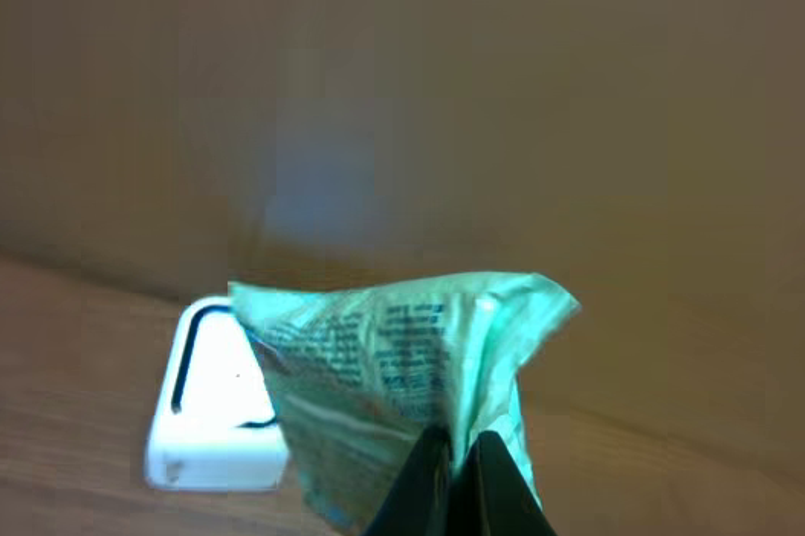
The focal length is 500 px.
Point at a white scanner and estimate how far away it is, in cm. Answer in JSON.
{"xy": [213, 413], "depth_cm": 33.3}
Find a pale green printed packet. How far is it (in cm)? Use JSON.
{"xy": [396, 381], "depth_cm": 9.5}
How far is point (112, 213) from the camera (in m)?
0.39
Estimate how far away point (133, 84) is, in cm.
31.1
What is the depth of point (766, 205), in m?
0.33
